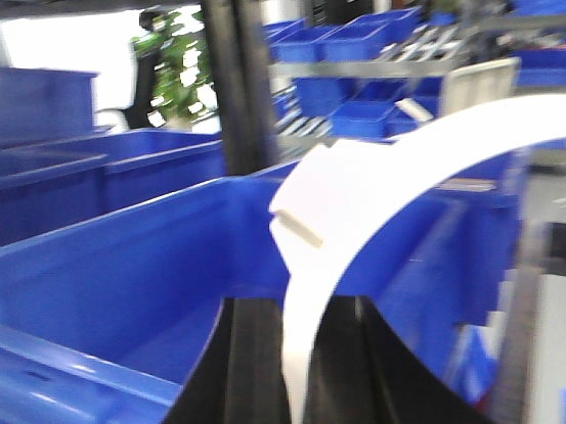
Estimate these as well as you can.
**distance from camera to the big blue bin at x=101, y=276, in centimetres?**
49.3

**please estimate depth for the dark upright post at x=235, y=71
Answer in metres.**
0.846

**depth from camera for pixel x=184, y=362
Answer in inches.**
20.8

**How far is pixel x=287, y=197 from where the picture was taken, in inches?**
4.9

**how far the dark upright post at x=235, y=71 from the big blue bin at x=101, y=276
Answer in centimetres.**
47.3

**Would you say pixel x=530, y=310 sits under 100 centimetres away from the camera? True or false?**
True.

